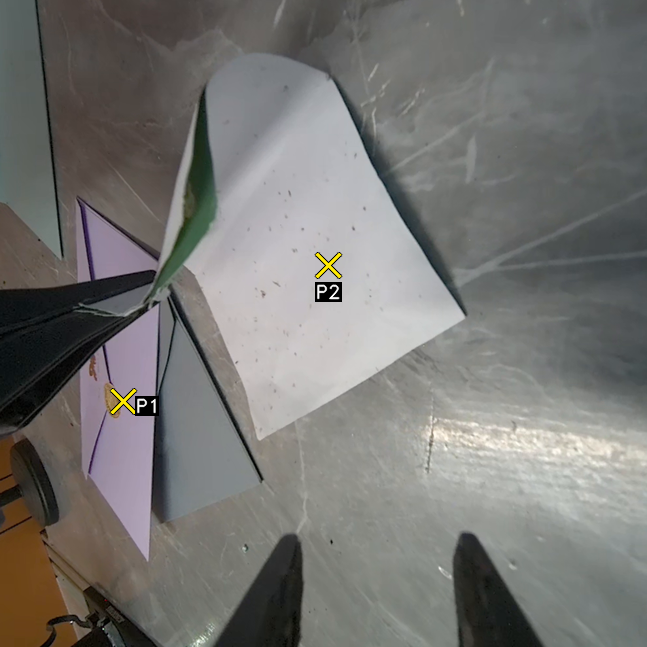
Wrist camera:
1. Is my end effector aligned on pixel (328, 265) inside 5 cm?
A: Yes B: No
A
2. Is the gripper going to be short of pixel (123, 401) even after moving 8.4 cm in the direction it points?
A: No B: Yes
B
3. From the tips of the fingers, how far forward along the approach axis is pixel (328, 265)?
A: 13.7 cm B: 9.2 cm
B
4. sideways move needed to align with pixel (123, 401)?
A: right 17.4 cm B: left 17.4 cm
B
